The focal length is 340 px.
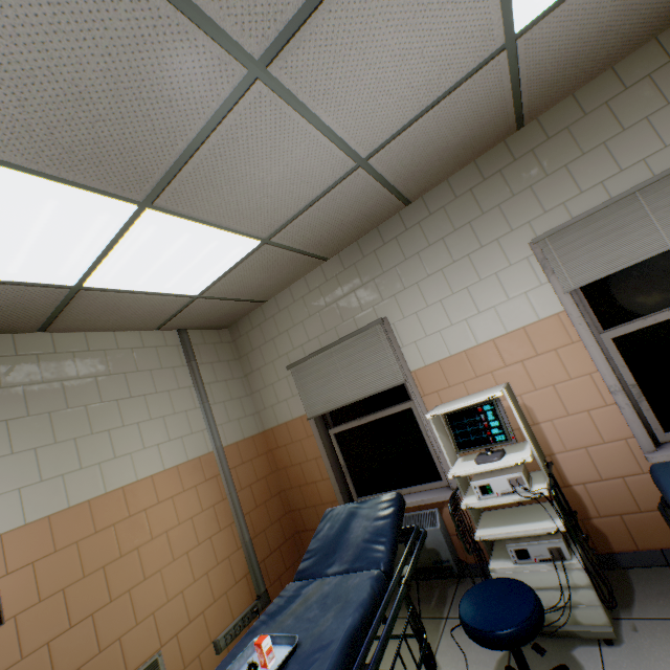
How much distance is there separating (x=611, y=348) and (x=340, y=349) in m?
2.26

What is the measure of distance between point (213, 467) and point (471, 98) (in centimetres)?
389

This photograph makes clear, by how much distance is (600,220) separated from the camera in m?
2.38

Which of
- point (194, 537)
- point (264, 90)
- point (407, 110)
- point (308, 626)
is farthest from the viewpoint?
point (194, 537)

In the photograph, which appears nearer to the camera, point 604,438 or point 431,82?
point 431,82

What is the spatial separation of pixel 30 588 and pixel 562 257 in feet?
14.3

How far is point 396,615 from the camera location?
1.87m

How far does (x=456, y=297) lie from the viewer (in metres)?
2.97

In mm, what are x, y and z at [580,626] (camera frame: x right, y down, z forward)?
(1451, 1723, 1979)

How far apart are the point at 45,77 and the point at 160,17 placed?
0.48 m

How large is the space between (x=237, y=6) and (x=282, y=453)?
3929 millimetres

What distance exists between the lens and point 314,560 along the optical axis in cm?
241

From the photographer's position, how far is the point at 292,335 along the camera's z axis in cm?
396

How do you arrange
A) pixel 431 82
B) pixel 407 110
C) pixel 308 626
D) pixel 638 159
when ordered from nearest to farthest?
1. pixel 308 626
2. pixel 431 82
3. pixel 407 110
4. pixel 638 159

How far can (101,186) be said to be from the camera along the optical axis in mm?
1724

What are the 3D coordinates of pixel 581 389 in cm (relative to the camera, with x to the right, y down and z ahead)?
(186, 41, 253)

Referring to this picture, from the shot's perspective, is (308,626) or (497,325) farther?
(497,325)

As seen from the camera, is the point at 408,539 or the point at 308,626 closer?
the point at 308,626

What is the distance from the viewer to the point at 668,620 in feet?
6.34

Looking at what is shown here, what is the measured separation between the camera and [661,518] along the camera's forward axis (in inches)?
91.1

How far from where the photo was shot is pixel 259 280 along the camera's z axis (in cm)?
346

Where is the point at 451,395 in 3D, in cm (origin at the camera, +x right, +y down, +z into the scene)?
(105, 54, 303)

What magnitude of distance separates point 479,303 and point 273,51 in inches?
90.1
